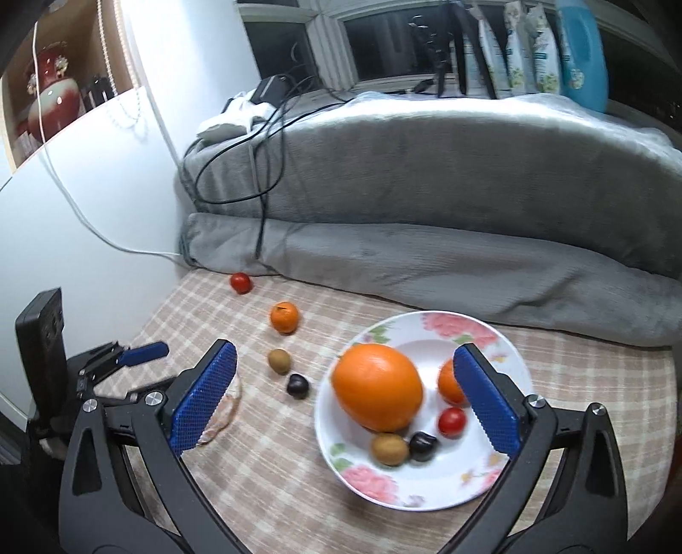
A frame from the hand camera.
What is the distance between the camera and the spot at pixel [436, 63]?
~262 millimeters.
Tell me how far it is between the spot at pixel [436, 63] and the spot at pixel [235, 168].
~334 millimeters.
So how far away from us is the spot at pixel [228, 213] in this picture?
~447 millimeters.
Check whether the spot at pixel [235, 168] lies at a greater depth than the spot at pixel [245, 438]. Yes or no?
Yes.
